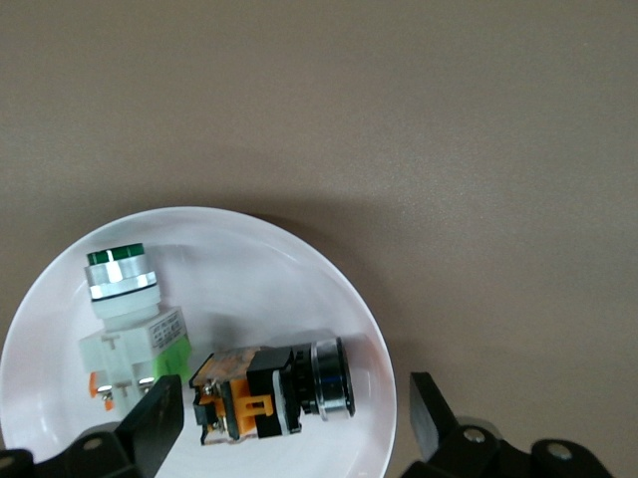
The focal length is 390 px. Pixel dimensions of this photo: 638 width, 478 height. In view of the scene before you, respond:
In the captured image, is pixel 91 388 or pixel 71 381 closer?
pixel 91 388

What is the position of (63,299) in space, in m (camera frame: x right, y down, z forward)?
(-0.125, 0.028, 0.185)

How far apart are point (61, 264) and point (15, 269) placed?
0.144 ft

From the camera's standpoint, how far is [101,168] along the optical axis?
190 mm

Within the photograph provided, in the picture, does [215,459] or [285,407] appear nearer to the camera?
[285,407]

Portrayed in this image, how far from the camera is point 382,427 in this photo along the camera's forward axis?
0.610 ft

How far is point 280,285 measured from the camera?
0.189 meters

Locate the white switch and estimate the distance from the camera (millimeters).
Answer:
[129, 317], 166 millimeters

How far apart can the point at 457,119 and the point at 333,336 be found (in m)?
0.121

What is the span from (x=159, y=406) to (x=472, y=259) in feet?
0.490

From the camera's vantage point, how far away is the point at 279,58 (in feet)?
0.601

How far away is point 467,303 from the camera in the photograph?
19.1cm

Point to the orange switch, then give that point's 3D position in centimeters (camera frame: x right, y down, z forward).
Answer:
(271, 391), at (-2.1, 6.3, 16.1)

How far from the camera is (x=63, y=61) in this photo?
0.186 metres

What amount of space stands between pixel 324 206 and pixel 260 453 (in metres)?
0.131

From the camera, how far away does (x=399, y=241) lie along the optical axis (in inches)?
7.46

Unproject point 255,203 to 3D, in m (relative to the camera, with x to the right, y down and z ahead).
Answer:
(-0.032, -0.018, 0.190)

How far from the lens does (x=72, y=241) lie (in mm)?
193
